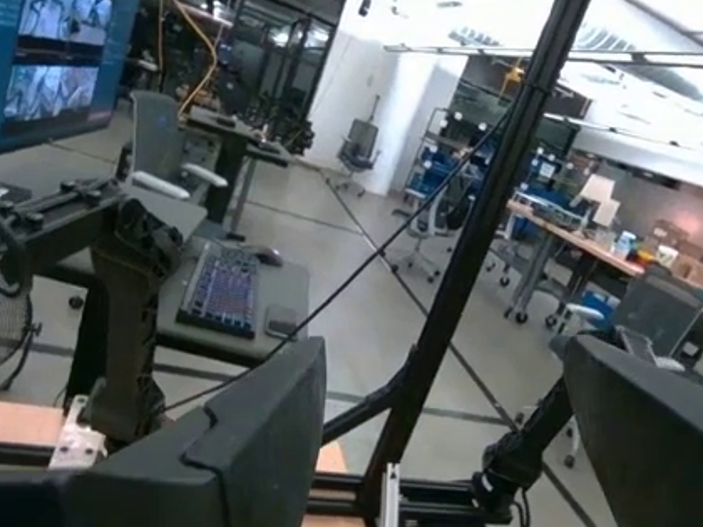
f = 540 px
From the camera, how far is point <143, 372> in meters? 0.66
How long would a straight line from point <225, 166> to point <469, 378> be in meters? 2.14
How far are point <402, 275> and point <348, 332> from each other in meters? 1.78
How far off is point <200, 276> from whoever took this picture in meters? 1.28
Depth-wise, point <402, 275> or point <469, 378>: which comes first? point <469, 378>
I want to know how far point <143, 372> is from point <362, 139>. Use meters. 5.63
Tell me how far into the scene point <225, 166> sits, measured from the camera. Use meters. 3.60
